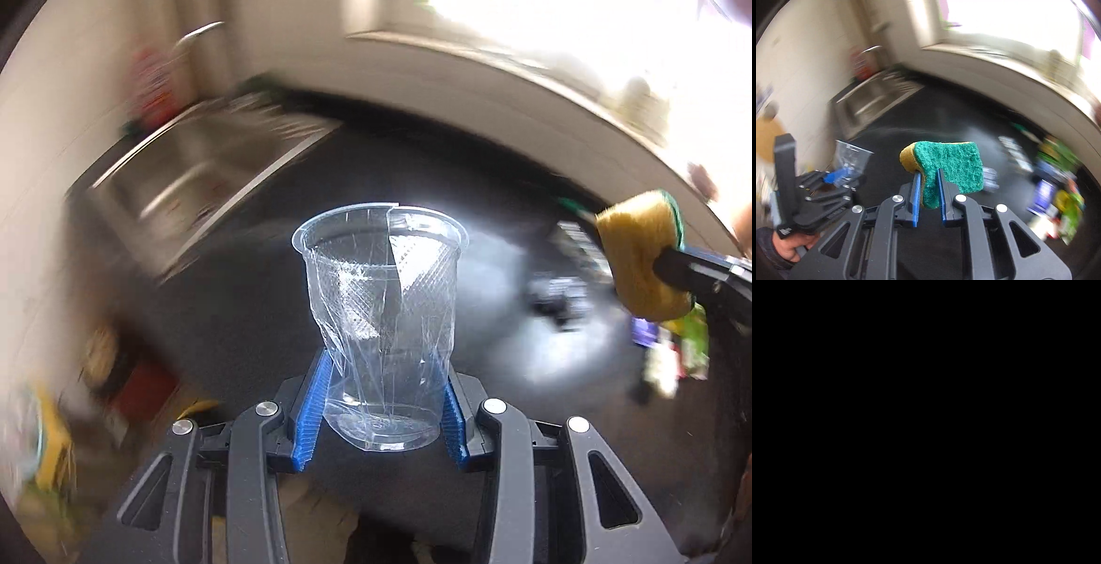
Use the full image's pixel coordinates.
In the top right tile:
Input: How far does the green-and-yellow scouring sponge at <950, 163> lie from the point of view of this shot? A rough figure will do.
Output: 5 inches.
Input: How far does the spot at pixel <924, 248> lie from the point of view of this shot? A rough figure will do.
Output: 9 inches.
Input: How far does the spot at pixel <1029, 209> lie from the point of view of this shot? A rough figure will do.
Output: 9 inches.
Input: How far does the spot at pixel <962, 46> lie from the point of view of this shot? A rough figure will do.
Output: 15 inches.
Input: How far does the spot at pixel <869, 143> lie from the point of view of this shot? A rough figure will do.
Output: 17 inches.
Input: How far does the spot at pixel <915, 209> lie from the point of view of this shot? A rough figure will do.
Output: 3 inches.
